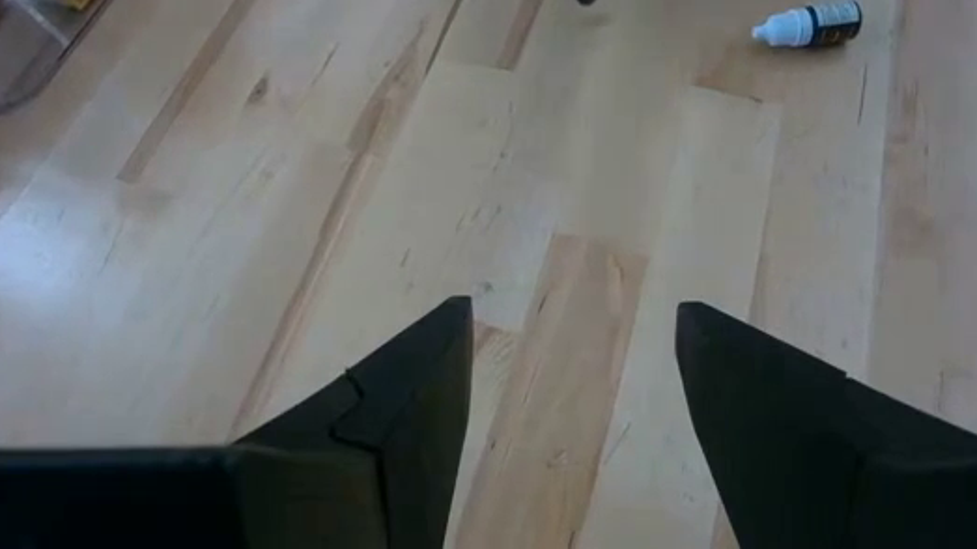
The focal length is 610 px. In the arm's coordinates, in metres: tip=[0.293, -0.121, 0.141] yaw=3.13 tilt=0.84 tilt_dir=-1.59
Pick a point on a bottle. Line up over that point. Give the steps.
Bottle: at (821, 25)
Where the gripper would land: (547, 440)
Gap right in the image: about 0.132 m
Gap up in the image: about 0.181 m
Image right, in the arm's axes = (cos(yaw), sin(yaw)) = (cos(3.13), sin(3.13)) = (-1.000, 0.012)
Image up, in the arm's axes = (-sin(yaw), cos(yaw)) = (-0.012, -1.000)
Move = gap right * image right + gap up * image up = 0.132 * (-1.000, 0.012) + 0.181 * (-0.012, -1.000) = (-0.134, -0.179) m
Target = tip + move = (0.293, -0.121) + (-0.134, -0.179) = (0.159, -0.300) m
Length of the move = sqrt((-0.134)^2 + (-0.179)^2) = 0.224 m
Lined up already (within 0.02 m)? 0.224 >= 0.02, so no
